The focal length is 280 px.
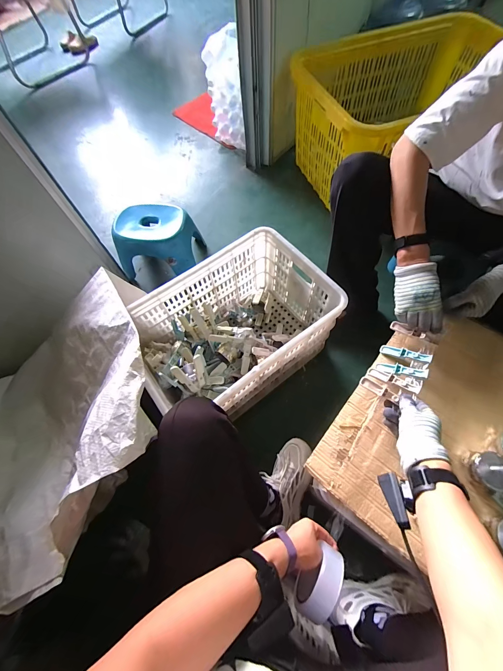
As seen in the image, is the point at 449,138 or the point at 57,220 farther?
the point at 57,220

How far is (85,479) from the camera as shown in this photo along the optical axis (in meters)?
0.38

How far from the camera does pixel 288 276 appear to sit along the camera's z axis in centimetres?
88.9

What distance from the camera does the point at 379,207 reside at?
0.74 meters

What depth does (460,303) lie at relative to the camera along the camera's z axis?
0.64 metres

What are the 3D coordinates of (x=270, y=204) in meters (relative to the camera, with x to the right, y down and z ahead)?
(0.086, -0.607, 1.281)

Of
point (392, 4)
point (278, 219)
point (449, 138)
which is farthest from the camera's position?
point (392, 4)

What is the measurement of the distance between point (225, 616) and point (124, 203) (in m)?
1.39

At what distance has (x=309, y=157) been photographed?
48.23 inches

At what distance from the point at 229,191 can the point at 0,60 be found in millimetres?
1521

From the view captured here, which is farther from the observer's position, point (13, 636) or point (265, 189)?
point (265, 189)

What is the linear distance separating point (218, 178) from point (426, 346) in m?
1.20

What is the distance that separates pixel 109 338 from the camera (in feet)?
1.84

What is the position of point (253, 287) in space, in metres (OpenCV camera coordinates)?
(0.008, -0.177, 1.027)

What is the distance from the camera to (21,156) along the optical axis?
0.58 meters

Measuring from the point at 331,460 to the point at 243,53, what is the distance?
1392 mm

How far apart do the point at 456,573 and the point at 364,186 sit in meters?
0.73

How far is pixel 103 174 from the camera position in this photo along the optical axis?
1242 millimetres

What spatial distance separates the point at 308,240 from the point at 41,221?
0.94 meters

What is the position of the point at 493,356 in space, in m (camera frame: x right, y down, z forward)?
(0.552, 0.048, 0.630)

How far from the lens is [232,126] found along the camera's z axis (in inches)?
53.99

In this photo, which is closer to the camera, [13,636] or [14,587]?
[14,587]

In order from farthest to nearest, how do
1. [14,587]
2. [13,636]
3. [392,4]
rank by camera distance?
[392,4]
[13,636]
[14,587]
